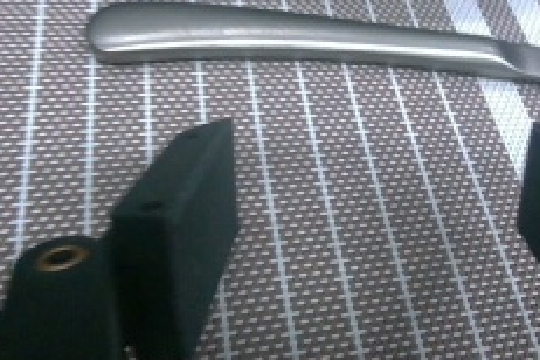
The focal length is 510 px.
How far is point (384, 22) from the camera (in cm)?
15.0
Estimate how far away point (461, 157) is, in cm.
13.0
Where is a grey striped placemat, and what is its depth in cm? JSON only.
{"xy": [391, 319], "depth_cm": 10.6}
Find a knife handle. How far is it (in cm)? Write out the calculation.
Location: (139, 31)
Endpoints: (87, 30), (494, 45)
Apparent size = √((494 - 87)² + (45 - 30)²) = 407 px
Actual size ≈ 10.8 cm
Distance = focal length × actual size / apparent size = 510 × 10.8 / 407 = 13.5 cm
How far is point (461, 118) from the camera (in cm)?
13.7
